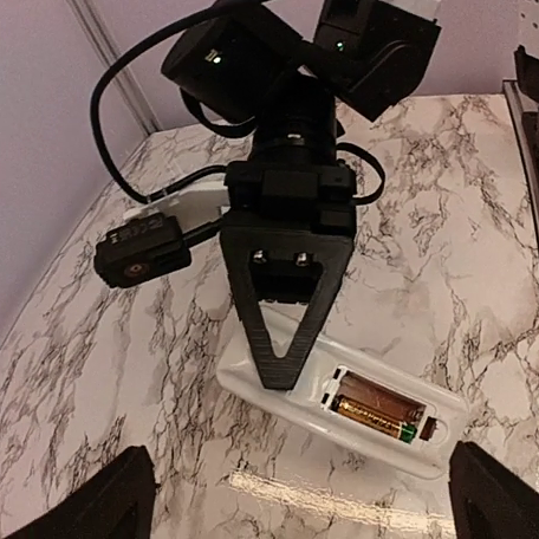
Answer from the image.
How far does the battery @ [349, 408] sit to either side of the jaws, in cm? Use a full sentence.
In the left-right direction, the battery @ [349, 408] is displaced from the claw by 2.4 cm to the right.
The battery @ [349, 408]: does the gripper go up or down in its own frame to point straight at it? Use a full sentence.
To aim directly at the battery @ [349, 408], the end effector must shift, in its own frame, down.
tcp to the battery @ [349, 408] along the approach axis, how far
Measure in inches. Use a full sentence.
To be level with the battery @ [349, 408], the gripper must still advance 3.0 in.
